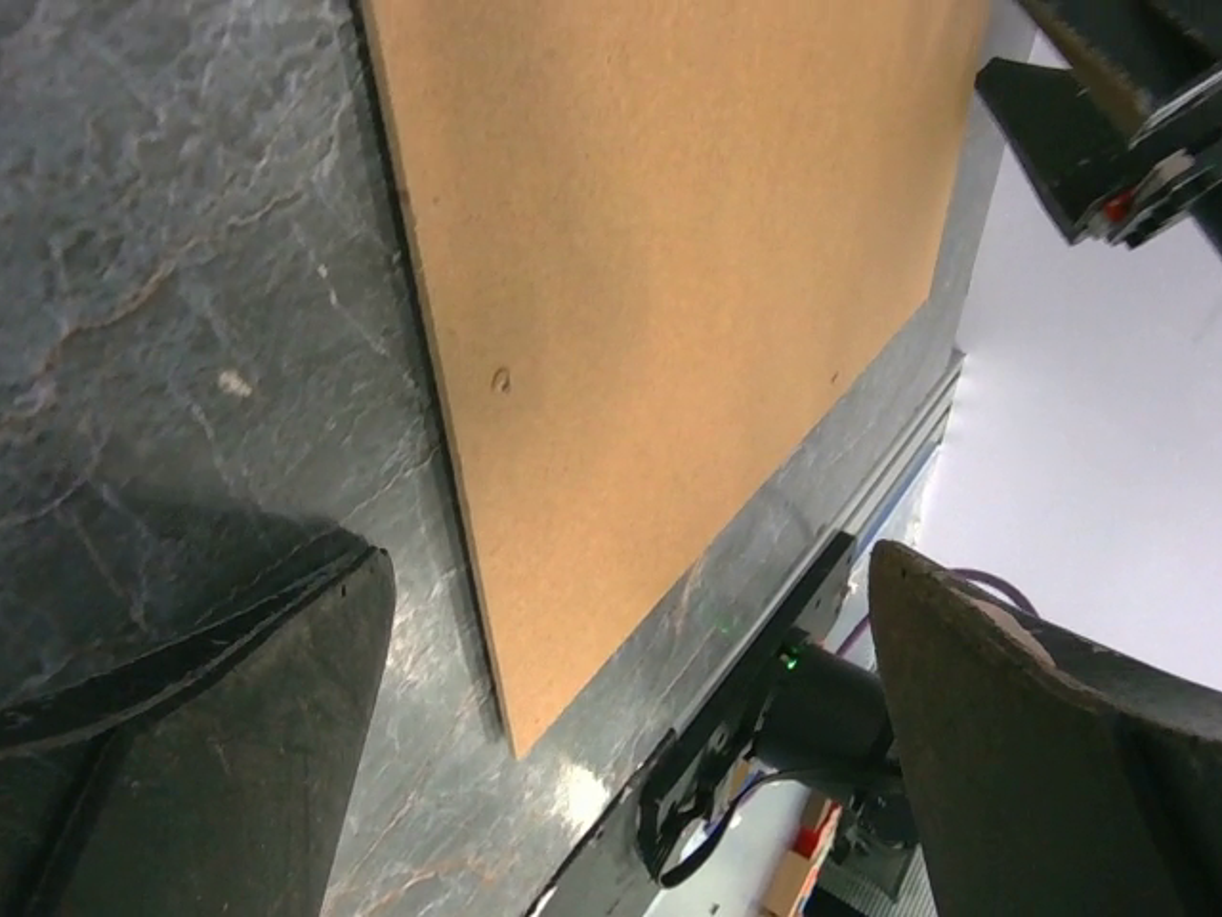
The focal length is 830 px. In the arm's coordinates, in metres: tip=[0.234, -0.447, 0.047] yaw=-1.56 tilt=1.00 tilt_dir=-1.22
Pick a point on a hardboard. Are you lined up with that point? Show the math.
Hardboard: at (674, 163)
Spot straight below the gripper: (478, 498)
Gap right in the picture ≈ 0.070 m
Gap up in the picture ≈ 0.051 m
Picture right, in the arm's axes = (cos(yaw), sin(yaw)) = (cos(-1.56), sin(-1.56)) = (0.011, -1.000)
Picture up, in the arm's axes = (-sin(yaw), cos(yaw)) = (1.000, 0.011)
Move = gap right * picture right + gap up * picture up = 0.070 * (0.011, -1.000) + 0.051 * (1.000, 0.011) = (0.052, -0.069) m
New position = tip + move = (0.234, -0.447) + (0.052, -0.069) = (0.286, -0.516) m
Length of the move = sqrt(0.052^2 + (-0.069)^2) = 0.086 m
Lined up (within 0.02 m)? 0.086 >= 0.02, so no
